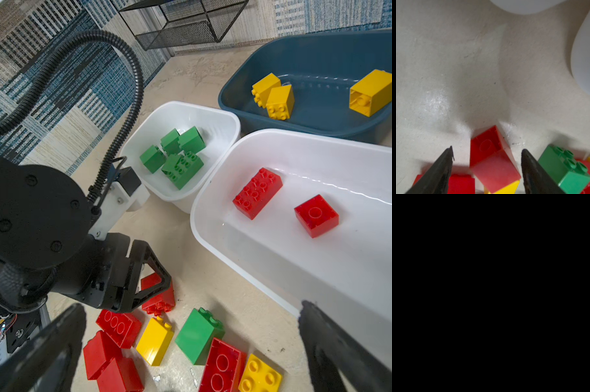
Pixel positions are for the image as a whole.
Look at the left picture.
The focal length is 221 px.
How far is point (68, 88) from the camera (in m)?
0.670
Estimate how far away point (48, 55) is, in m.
0.616
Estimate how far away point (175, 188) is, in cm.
41.7
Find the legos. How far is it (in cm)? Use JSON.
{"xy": [256, 193], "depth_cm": 29.9}
